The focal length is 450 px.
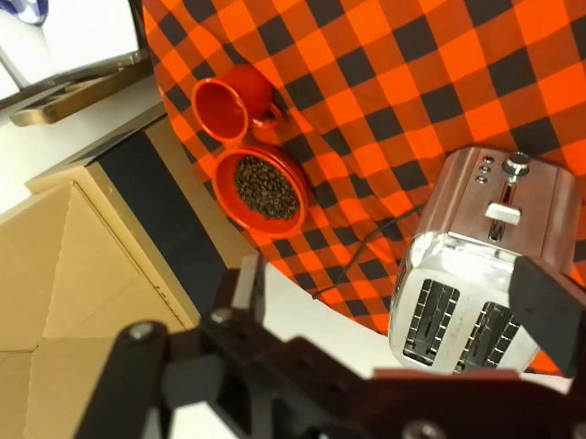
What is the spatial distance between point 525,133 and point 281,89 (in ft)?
1.009

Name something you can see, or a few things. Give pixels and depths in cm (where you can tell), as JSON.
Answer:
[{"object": "slim upright groove", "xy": [497, 230], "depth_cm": 41.8}, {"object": "round knob", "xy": [516, 163], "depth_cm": 46.6}, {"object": "thin black cord", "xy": [370, 235]}, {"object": "round red bowl", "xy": [243, 219], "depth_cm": 74.6}]

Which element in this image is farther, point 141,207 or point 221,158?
point 141,207

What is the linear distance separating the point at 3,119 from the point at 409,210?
1.045m

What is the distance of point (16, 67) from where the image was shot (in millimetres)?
1158

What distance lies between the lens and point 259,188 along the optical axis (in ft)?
2.334

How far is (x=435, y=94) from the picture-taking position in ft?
1.710

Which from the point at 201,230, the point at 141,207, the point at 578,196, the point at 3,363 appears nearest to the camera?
the point at 578,196

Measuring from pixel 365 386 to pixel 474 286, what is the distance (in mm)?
361

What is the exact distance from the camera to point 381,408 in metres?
0.077

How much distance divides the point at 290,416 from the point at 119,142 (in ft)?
3.484

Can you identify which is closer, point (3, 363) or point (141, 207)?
point (3, 363)

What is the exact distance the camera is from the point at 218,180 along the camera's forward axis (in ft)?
2.347

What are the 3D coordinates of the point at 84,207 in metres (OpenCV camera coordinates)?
(-0.484, -0.029, 1.053)

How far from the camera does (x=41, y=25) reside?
45.04 inches

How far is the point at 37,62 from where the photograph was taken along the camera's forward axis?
119.6cm

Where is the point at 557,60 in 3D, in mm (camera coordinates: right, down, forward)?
(263, -158, 440)

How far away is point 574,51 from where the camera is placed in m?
0.429
